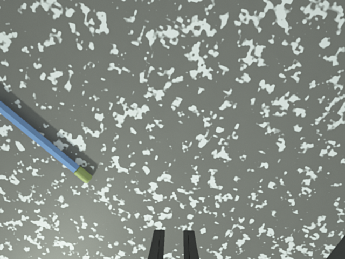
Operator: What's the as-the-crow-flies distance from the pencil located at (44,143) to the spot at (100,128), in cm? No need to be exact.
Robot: 5 centimeters.
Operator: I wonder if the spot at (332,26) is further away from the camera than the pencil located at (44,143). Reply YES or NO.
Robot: NO.
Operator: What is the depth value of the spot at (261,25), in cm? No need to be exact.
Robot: 18 centimeters.
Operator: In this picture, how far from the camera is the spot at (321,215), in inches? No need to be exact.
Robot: 9 inches.
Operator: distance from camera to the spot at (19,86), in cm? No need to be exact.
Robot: 20 centimeters.
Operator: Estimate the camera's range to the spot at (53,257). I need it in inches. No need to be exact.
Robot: 10 inches.
